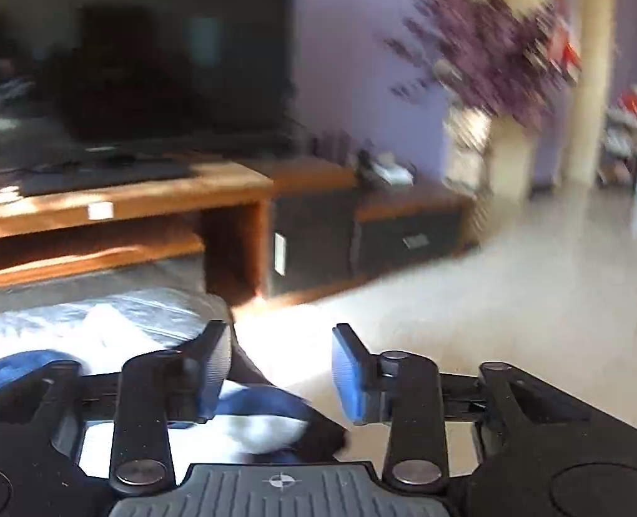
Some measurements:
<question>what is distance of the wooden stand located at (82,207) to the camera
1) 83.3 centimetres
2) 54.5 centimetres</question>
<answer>1) 83.3 centimetres</answer>
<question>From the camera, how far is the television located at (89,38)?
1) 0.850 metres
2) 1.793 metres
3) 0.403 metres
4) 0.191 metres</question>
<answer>1) 0.850 metres</answer>
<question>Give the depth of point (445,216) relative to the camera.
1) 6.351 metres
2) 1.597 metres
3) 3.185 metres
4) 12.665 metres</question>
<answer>2) 1.597 metres</answer>
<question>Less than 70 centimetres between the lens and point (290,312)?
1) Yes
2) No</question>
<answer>2) No</answer>
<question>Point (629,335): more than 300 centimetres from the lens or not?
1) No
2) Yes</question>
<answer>1) No</answer>
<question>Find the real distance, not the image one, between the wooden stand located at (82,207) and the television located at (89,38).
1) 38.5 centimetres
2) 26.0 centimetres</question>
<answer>1) 38.5 centimetres</answer>
